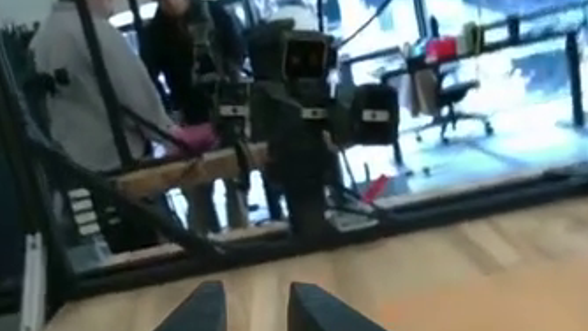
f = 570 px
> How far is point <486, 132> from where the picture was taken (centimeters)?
440.9
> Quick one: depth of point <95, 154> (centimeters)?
199.9
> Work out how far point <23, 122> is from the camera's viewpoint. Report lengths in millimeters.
726
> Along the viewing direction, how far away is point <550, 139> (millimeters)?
3895
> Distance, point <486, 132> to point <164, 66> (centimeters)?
297.5
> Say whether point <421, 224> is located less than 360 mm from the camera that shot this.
No.
